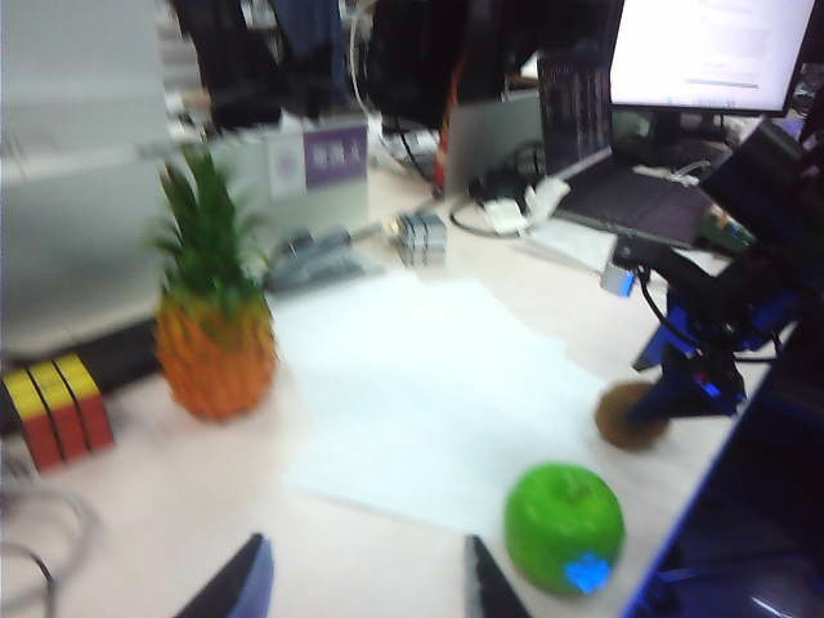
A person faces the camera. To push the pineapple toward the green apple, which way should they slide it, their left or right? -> left
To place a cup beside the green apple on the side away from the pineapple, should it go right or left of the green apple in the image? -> right
